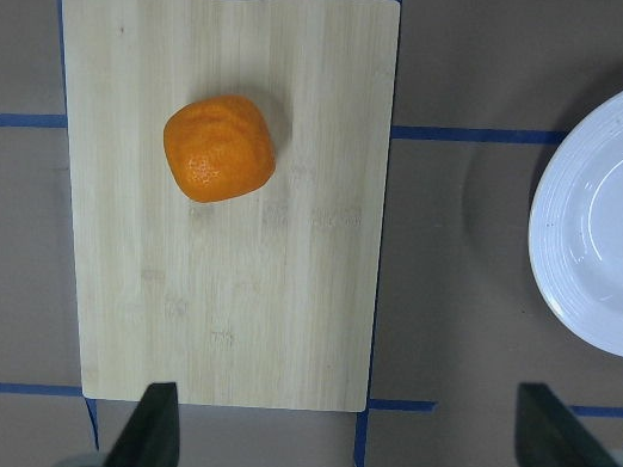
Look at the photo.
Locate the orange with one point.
(220, 147)
